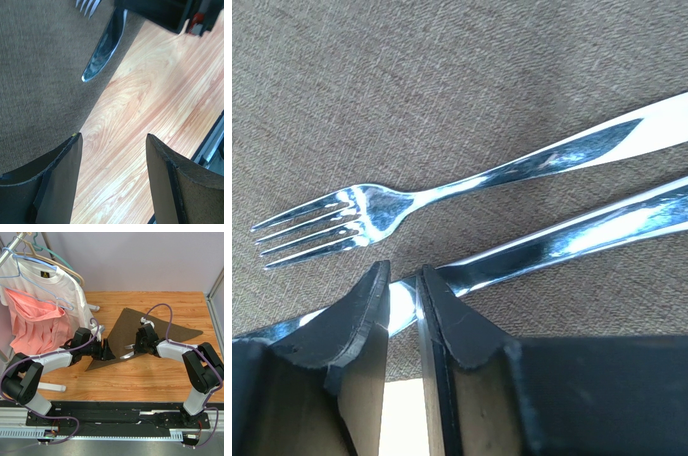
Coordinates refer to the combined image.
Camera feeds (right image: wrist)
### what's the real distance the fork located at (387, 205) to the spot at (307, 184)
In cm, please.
approx. 3.4 centimetres

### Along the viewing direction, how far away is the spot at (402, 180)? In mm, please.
approx. 148 millimetres

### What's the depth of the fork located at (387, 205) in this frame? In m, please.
approx. 0.149 metres

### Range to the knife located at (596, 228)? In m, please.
approx. 0.139 metres

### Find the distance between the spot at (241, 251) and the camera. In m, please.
approx. 0.164 metres

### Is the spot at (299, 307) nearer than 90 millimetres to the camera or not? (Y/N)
N

